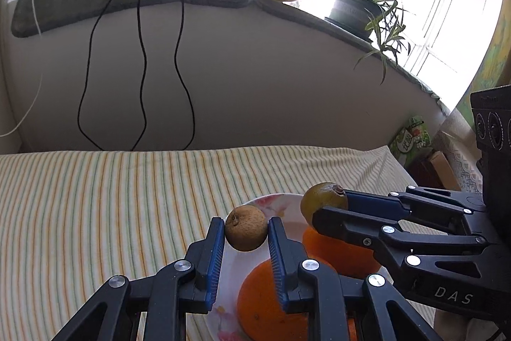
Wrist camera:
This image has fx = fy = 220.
Suppose the picture is drawn on a screen starting at its bottom row. Which shows up first, the small round brown fruit near x=245, y=225 or the potted plant near x=366, y=9?
The small round brown fruit
Wiping the photo from its right edge toward its left edge, which gets reached sooner, the small round brown fruit near x=245, y=225 or the potted plant near x=366, y=9?
The potted plant
Going left to right through the image, is the potted plant near x=366, y=9 the first of the potted plant near x=366, y=9 and the small round brown fruit near x=245, y=225 you would count?
No
Suppose a sound pulse were emitted from the camera. Which would it hit later, the small round brown fruit near x=245, y=225 or the potted plant near x=366, y=9?
The potted plant
Suppose the wrist-camera picture is spun 180 degrees. Of the potted plant near x=366, y=9 or the small round brown fruit near x=245, y=225, which ends up closer to the image's bottom?
The potted plant
